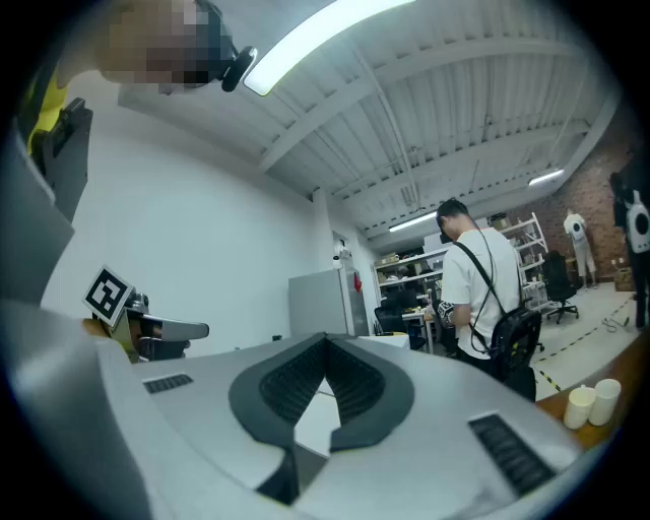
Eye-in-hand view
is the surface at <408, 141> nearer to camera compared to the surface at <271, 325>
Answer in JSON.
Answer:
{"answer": false}
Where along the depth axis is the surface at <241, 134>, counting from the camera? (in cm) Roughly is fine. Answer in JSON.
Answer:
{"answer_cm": 123}
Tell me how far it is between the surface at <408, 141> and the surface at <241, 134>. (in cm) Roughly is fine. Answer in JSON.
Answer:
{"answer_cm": 196}
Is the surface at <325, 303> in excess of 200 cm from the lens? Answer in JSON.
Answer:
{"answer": false}
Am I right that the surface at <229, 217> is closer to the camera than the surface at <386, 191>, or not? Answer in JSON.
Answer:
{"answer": true}
